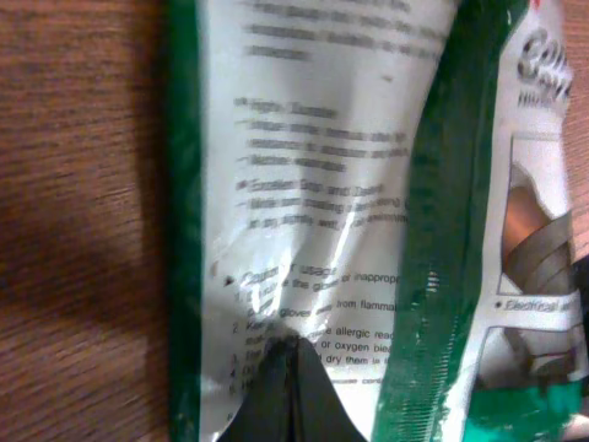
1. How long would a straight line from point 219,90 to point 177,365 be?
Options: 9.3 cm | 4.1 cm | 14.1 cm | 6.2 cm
6.2 cm
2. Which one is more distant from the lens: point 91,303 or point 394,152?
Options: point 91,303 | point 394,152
point 394,152
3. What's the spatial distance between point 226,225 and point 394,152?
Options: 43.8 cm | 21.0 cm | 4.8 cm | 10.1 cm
4.8 cm
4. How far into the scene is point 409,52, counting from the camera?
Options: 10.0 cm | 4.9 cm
10.0 cm
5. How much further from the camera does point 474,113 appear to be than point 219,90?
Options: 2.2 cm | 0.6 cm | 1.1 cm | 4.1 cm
2.2 cm
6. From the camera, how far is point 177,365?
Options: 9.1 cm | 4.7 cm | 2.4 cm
9.1 cm
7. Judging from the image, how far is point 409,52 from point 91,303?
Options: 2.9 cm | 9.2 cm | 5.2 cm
9.2 cm
